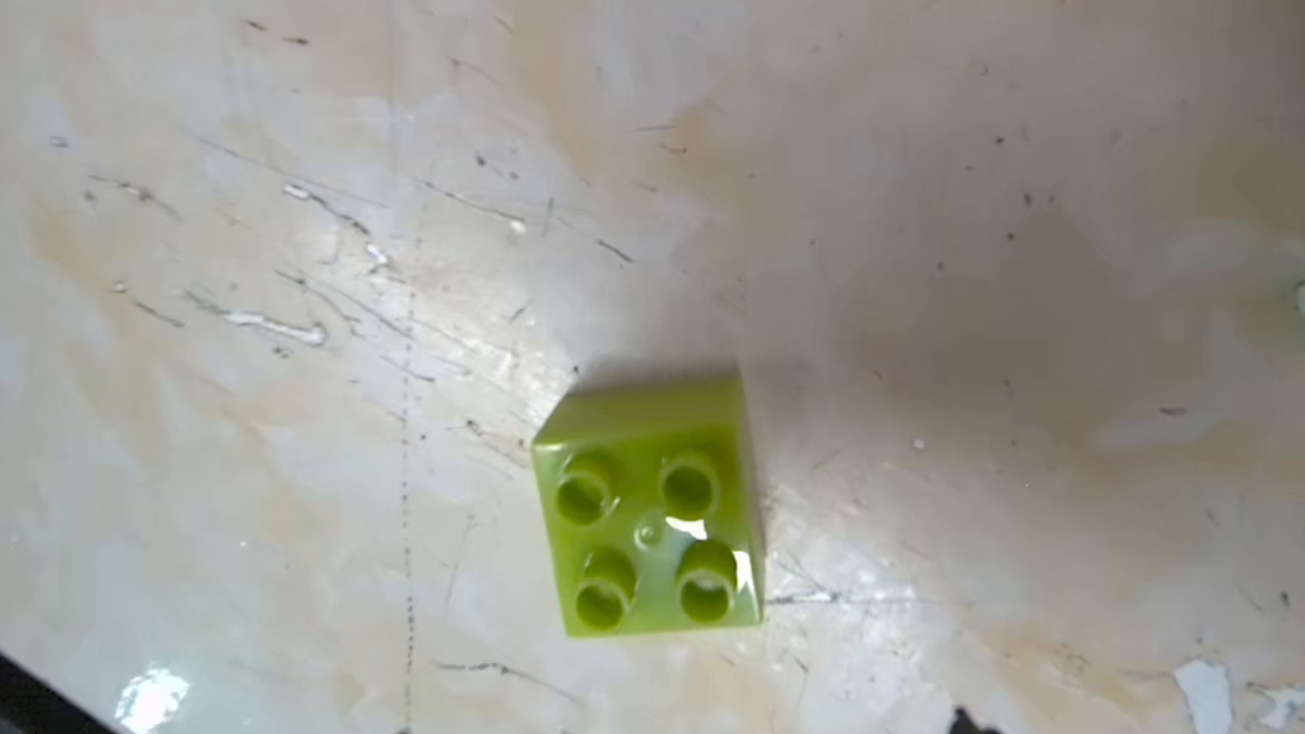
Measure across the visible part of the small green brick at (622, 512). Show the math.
True size ≈ 3.1 cm
Edge pixels: (546, 520), (755, 499)
Size in the image = √((755 - 546)² + (520 - 499)²) = 210 px
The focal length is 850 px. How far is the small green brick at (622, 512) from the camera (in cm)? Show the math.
Distance = focal length × true size / size in the image = 850 × 3.1 / 210 = 12.5 cm
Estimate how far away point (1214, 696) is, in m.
0.14
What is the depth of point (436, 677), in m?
0.16
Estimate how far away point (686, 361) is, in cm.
14.3
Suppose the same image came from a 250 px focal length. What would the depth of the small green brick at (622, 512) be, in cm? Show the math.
Distance = focal length × true size / size in the image = 250 × 3.1 / 210 = 3.7 cm
